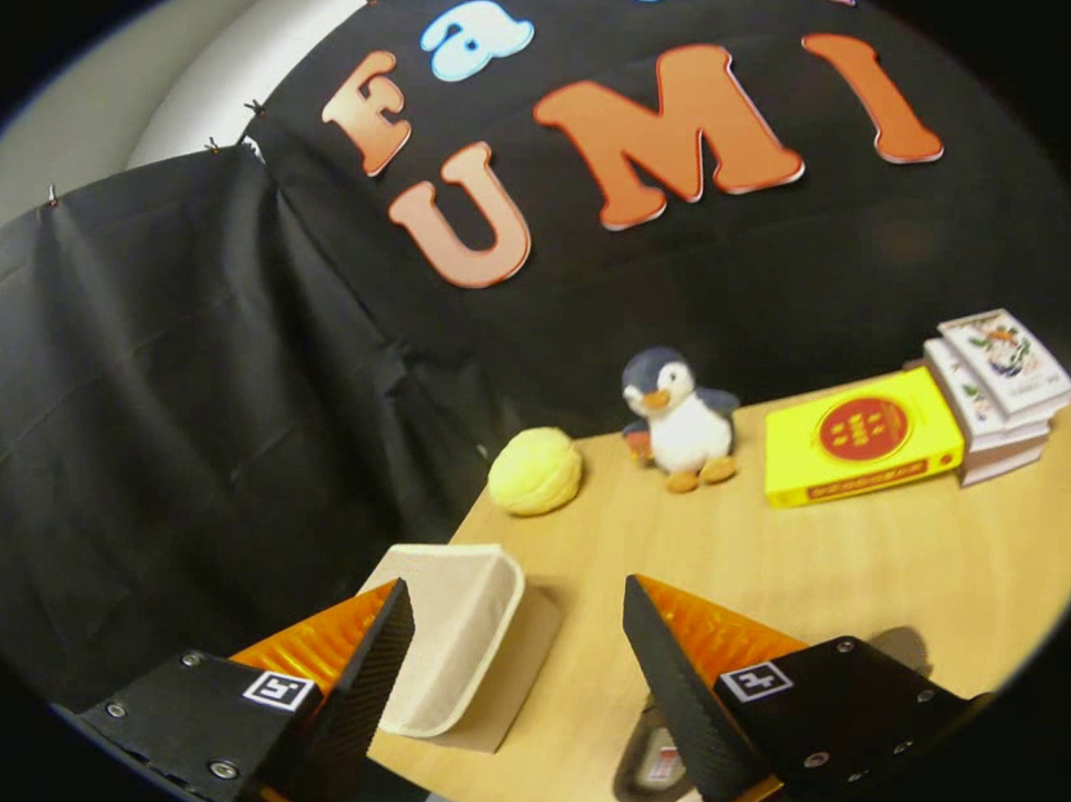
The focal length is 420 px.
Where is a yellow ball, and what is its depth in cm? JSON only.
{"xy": [535, 470], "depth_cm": 68.4}
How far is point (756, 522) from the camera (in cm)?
47.0
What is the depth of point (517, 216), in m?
0.734
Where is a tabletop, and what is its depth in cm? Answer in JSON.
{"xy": [836, 563], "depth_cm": 34.5}
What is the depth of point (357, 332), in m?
1.089
